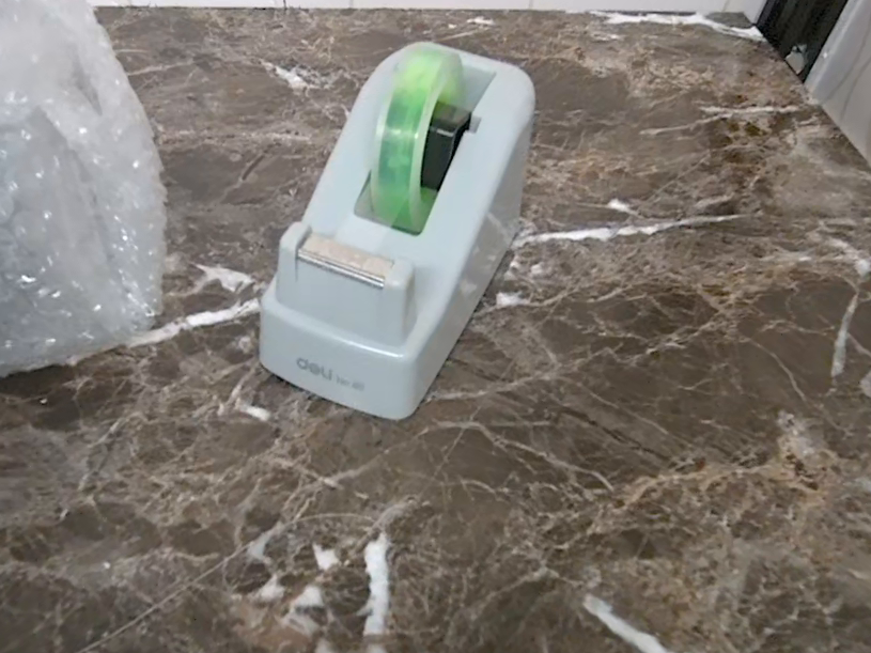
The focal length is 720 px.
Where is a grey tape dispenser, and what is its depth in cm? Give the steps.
Position in the image: (398, 235)
Edge pixels: (314, 394), (493, 60)
Apparent span = sqrt((493 - 314)^2 + (394 - 60)^2) = 379 px
Real span ≈ 11.9 cm
Depth = focal length * real span / apparent span = 720 * 11.9 / 379 = 22.6 cm
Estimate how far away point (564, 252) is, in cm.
26.2
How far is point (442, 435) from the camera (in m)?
0.211
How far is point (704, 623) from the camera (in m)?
0.182
